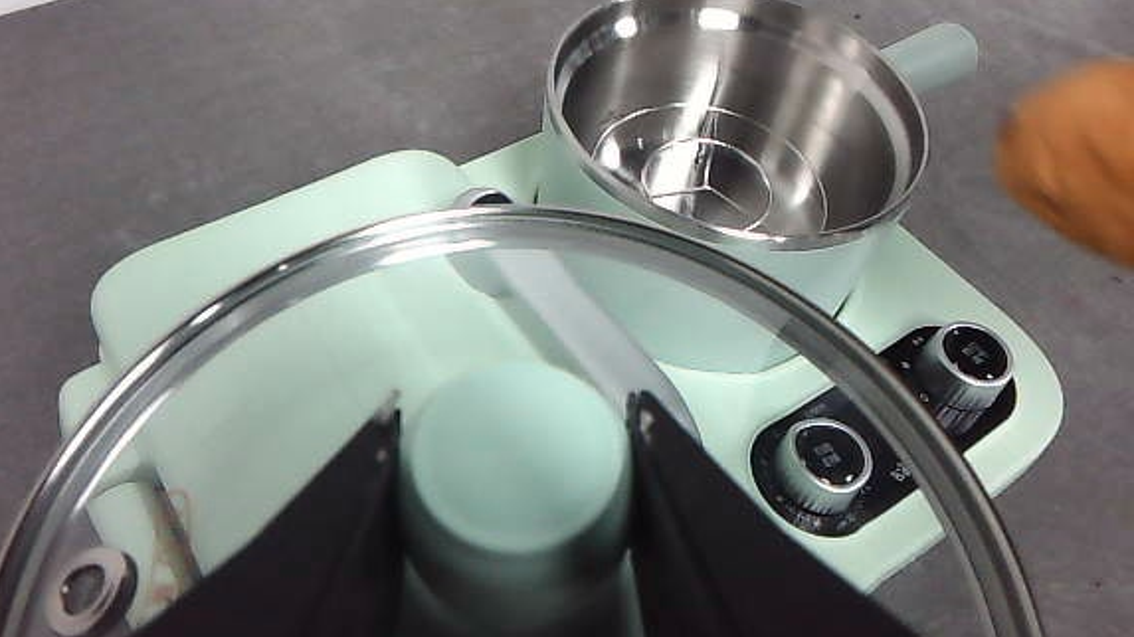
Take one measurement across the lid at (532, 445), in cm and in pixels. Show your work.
Actual size ≈ 14.7 cm
Edges: (64, 445), (952, 445)
Size in pixels = 952 - 64 = 888 px
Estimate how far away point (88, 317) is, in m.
0.449
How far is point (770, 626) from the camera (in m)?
0.072
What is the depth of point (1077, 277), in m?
0.511
